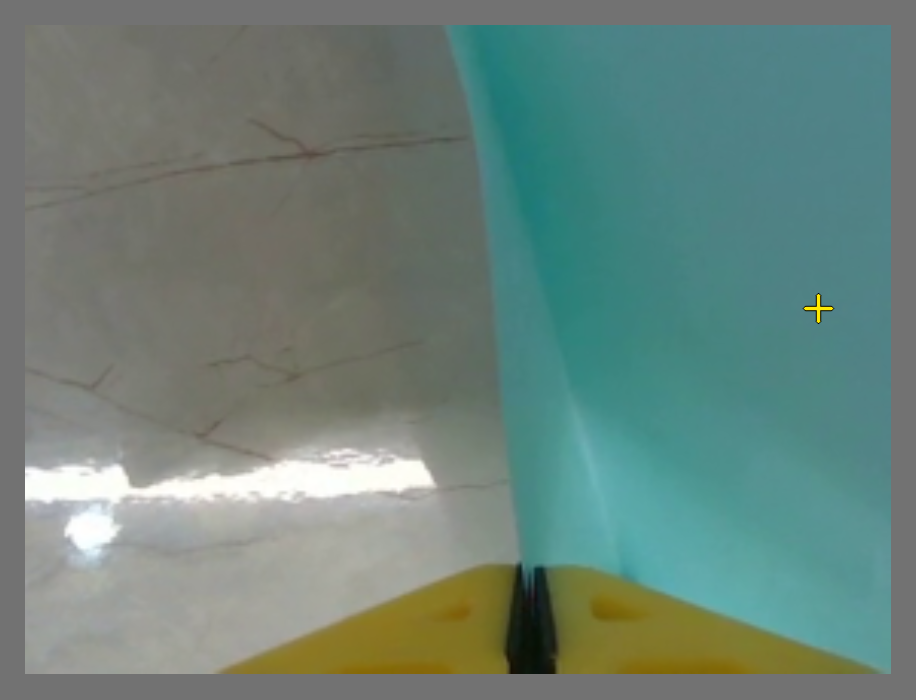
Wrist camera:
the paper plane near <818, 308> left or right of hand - right
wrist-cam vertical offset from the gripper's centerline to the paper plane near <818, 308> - 13 millimetres up
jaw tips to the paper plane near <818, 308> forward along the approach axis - 47 millimetres
